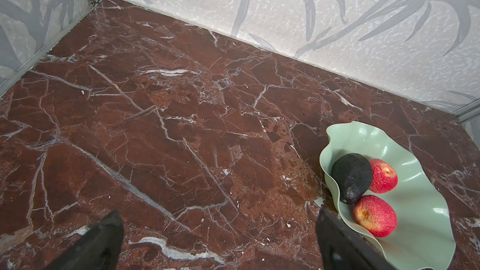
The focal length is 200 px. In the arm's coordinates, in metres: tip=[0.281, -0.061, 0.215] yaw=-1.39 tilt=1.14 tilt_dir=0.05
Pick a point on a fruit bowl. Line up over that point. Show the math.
Fruit bowl: pixel (419, 246)
Spot straight below the gripper: (172, 255)
Offset right in the picture: about 0.374 m
Offset up in the picture: about 0.008 m
Picture right, in the arm's axes = (cos(yaw), sin(yaw)) = (cos(-1.39), sin(-1.39)) = (0.180, -0.984)
Picture up, in the arm's axes = (-sin(yaw), cos(yaw)) = (0.984, 0.180)
Move = offset right * picture right + offset up * picture up = 0.374 * (0.180, -0.984) + 0.008 * (0.984, 0.180) = (0.075, -0.367) m
Target = tip + move = (0.281, -0.061) + (0.075, -0.367) = (0.356, -0.428) m
Distance to move = sqrt(0.075^2 + (-0.367)^2) = 0.375 m
Lined up already (within 0.02 m)? 0.375 >= 0.02, so no
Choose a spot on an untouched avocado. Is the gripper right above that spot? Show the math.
Untouched avocado: pixel (351, 169)
Spot straight below the gripper: (172, 255)
Offset right in the picture: about 0.282 m
Offset up in the picture: about 0.110 m
Picture right, in the arm's axes = (cos(yaw), sin(yaw)) = (cos(-1.39), sin(-1.39)) = (0.180, -0.984)
Picture up, in the arm's axes = (-sin(yaw), cos(yaw)) = (0.984, 0.180)
Move = offset right * picture right + offset up * picture up = 0.282 * (0.180, -0.984) + 0.110 * (0.984, 0.180) = (0.159, -0.258) m
Target = tip + move = (0.281, -0.061) + (0.159, -0.258) = (0.440, -0.319) m
Distance to move = sqrt(0.159^2 + (-0.258)^2) = 0.303 m
Lined up (within 0.02 m)? 0.303 >= 0.02, so no
